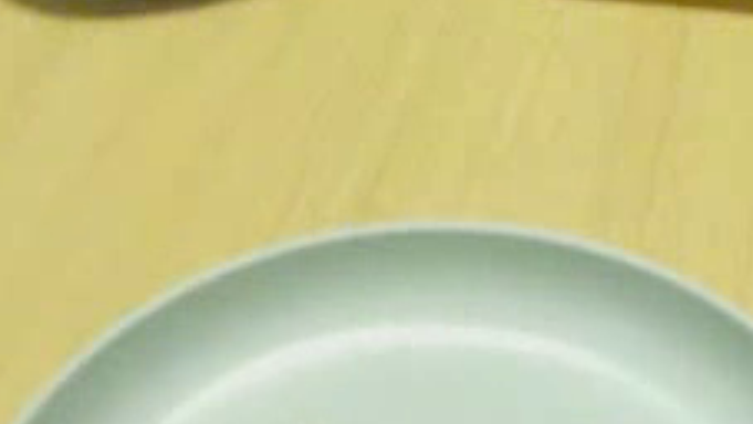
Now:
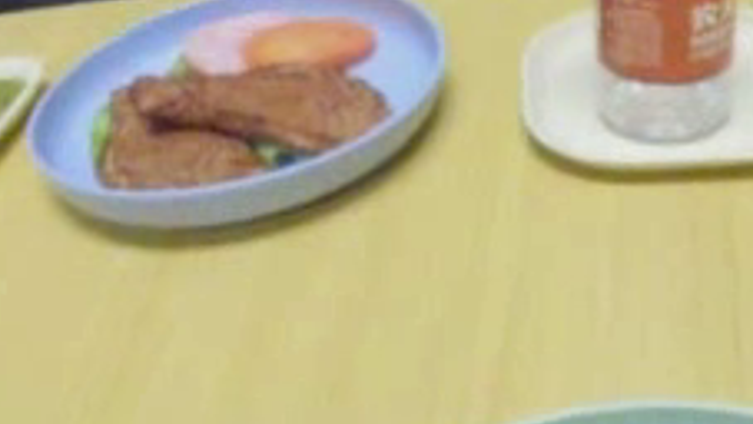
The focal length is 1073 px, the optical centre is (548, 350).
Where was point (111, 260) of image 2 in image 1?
[15, 25]
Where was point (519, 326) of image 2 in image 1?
[410, 135]
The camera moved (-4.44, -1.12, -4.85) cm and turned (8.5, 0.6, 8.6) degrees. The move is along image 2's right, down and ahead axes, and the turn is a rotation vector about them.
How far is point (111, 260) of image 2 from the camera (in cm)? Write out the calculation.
In image 1: (15, 25)
Lens distortion: too large to triangulate
Depth by eye ~ 43.0 cm
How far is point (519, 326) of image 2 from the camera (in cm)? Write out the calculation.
In image 1: (410, 135)
Lens distortion: too large to triangulate
Depth by eye ~ 38.6 cm
